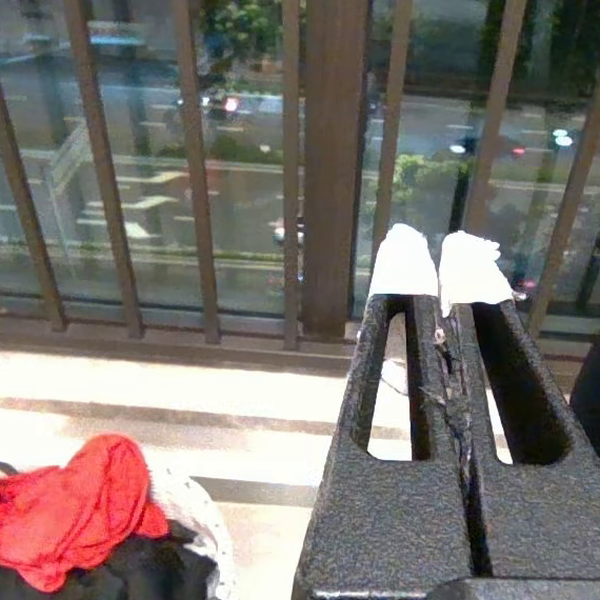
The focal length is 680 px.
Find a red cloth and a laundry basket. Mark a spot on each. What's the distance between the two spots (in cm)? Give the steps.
Red cloth: pixel (62, 511), depth ≈ 83.4 cm
Laundry basket: pixel (179, 495), depth ≈ 90.1 cm
Difference across the image ≈ 12.6 cm
Depth difference = 90.1 - 83.4 = 6.7 cm
Distance = sqrt(difference across the image^2 + depth difference^2) = sqrt(12.6^2 + 6.7^2) = 14.3 cm
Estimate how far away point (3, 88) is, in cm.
92.6
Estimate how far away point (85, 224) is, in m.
1.082
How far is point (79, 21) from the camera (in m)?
0.850
